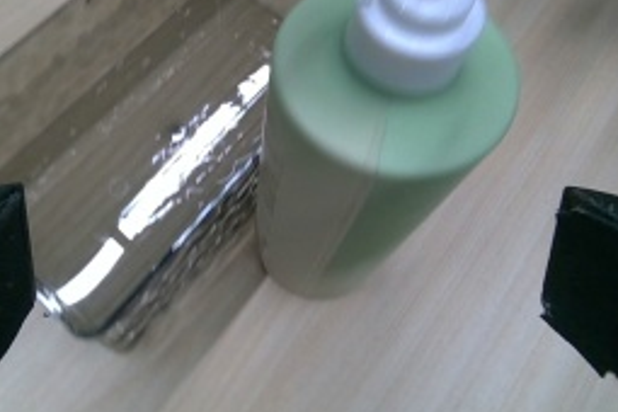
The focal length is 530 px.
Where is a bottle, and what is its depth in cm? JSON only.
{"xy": [396, 71], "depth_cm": 15.2}
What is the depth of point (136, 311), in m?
0.264
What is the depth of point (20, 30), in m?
0.404
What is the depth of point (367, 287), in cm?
32.1
